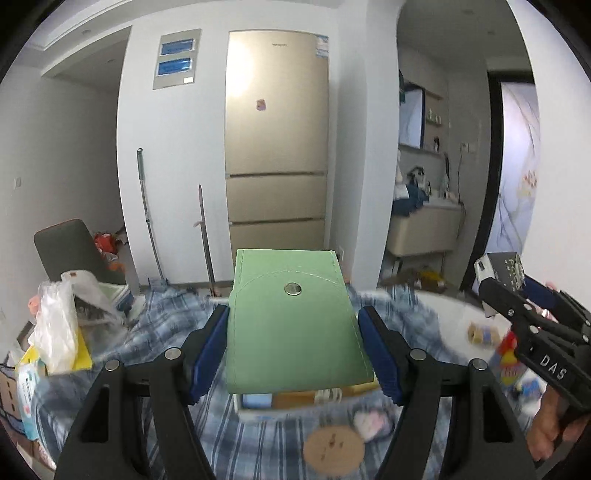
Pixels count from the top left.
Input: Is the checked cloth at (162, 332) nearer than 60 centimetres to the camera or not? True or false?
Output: True.
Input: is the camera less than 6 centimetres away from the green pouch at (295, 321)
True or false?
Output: False.
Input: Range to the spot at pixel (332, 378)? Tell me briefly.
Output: From the viewpoint of this photo, the spot at pixel (332, 378) is 9.1 centimetres away.
